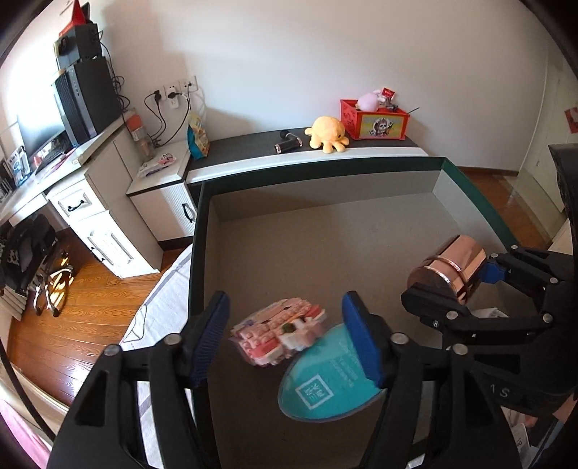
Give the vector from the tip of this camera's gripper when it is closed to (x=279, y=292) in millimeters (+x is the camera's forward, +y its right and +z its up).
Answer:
(44, -4, -9)

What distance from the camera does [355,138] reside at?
39.87 inches

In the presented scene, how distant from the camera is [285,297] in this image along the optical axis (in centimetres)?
17.1

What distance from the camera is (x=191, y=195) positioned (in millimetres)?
922

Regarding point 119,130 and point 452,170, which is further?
point 119,130

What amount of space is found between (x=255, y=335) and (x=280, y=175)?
5.73 inches

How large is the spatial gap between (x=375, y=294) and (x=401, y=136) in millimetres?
1187

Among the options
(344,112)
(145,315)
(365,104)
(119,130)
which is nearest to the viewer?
(145,315)

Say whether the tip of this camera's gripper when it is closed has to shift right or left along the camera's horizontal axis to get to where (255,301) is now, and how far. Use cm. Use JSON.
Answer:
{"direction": "left", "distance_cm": 2.2}

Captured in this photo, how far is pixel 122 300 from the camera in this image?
3.086 feet

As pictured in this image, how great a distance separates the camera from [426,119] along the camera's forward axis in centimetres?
113.2

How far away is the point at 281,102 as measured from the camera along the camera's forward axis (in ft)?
3.296

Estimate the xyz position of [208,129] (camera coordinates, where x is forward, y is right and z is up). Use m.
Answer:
(1.048, -0.405, 0.579)

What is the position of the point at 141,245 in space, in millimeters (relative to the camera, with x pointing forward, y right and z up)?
(925, -692, -42)

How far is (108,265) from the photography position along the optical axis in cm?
91.8

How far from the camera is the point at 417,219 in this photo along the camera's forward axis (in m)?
0.219

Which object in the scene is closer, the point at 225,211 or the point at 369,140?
the point at 225,211

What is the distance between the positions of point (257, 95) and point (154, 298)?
3.603 feet

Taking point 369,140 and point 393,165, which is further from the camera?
point 369,140

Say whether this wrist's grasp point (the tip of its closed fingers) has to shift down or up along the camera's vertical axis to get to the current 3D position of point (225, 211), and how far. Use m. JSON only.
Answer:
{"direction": "up", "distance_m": 0.061}

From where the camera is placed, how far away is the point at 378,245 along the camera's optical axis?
0.656 feet

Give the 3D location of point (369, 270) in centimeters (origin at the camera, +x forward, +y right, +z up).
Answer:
(18.4, 7.5, -2.9)

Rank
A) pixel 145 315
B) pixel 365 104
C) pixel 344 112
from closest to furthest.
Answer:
pixel 145 315 < pixel 365 104 < pixel 344 112

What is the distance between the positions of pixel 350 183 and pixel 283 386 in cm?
19.6

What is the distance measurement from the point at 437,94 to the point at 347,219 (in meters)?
1.543

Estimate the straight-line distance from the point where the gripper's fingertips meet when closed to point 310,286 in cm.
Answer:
5.1
